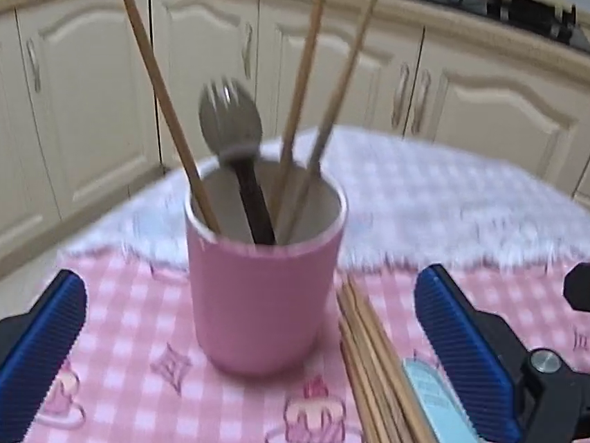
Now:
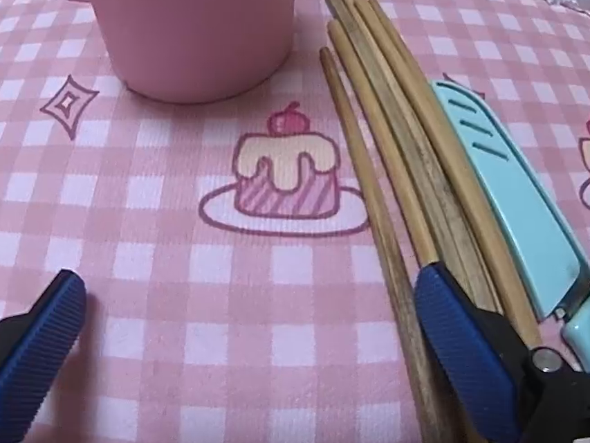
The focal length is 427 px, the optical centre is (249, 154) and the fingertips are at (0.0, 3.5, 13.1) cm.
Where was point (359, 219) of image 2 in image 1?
out of view
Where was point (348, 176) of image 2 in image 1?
[351, 420]
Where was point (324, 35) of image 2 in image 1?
[337, 328]
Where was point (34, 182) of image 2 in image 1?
[154, 418]
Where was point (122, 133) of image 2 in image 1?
[212, 392]
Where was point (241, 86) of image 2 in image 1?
[286, 366]
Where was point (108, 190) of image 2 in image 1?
[207, 427]
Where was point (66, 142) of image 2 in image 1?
[175, 395]
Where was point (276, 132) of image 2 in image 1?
[308, 396]
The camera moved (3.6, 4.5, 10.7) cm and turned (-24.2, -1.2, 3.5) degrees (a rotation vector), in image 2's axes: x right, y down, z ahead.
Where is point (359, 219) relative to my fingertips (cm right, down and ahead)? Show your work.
Same point in image 1: out of view, so can't triangulate
Estimated depth ≈ 13.0 cm
Right of the camera ≈ 3.5 cm
Down from the camera ≈ 2.1 cm
Offset = (right, down, depth) − fingertips = (3.5, 2.1, 13.0) − (0.0, 3.5, 13.1) = (3.5, -1.4, -0.1) cm
Would closing now pinch that exact spot? maybe
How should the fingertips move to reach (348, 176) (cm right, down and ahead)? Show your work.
Same point in image 1: (351, 420)
Lens distortion: too large to triangulate
Estimated depth ≈ 13.9 cm
Right of the camera = (x − centre x) × depth / focal length = (348 − 249) × 13.9 / 427 = 3.2 cm
Down from the camera = (y − centre y) × depth / focal length = (176 − 154) × 13.9 / 427 = 0.7 cm
Offset = (right, down, depth) − fingertips = (3.2, 0.7, 13.9) − (0.0, 3.5, 13.1) = (3.2, -2.8, 0.8) cm
Would closing now pinch that exact spot? no
